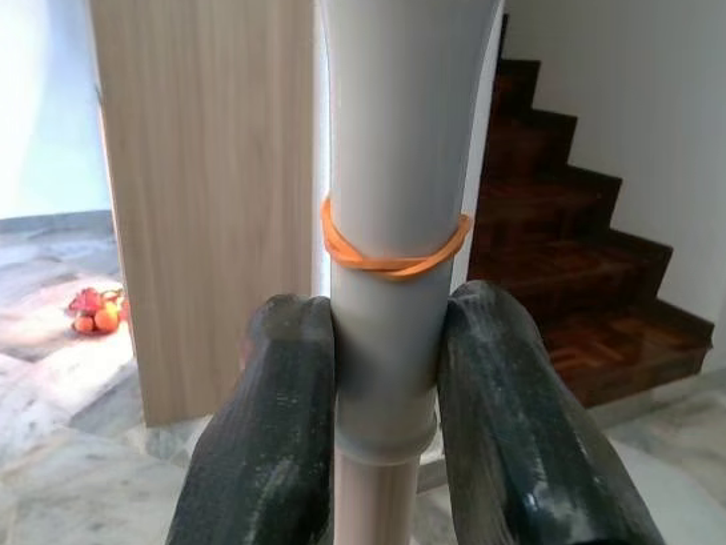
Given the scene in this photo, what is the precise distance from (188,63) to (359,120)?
1228mm

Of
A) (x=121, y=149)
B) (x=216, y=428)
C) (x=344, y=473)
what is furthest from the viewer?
(x=121, y=149)

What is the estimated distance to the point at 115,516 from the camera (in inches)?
43.82

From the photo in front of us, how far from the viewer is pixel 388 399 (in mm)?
94

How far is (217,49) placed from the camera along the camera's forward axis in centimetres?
117.5

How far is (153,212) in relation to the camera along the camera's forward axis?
4.014 ft

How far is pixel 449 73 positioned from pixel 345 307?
1.50 inches

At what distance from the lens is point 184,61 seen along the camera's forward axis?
1153mm

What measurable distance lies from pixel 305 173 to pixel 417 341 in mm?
1306

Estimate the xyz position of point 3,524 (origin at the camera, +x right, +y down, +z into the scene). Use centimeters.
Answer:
(-74.7, 52.3, 107.8)

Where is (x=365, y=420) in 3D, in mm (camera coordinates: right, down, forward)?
(0, 27, 97)

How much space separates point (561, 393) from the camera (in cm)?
6.9

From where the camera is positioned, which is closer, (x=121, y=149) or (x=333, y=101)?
(x=333, y=101)

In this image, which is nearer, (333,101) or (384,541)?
(333,101)

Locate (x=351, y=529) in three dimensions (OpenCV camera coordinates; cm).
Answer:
(-0.3, 5.6, 11.5)

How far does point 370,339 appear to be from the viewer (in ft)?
0.285

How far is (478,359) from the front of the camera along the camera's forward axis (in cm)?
7.7

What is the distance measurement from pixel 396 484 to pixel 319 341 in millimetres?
44

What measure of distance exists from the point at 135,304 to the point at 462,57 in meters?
1.329

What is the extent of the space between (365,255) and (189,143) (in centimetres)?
123.2

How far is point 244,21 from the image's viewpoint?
1.183 meters

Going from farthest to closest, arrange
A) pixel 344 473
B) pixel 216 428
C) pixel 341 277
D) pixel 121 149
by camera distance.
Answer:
pixel 121 149, pixel 344 473, pixel 341 277, pixel 216 428

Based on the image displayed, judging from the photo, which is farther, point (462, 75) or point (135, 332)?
point (135, 332)
